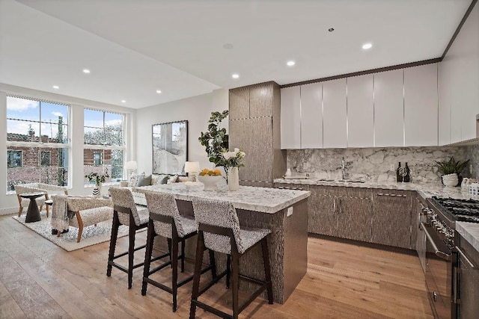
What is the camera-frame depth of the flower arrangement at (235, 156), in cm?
263.7
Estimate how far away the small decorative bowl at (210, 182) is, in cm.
271.9
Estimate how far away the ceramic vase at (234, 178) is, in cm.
271.5
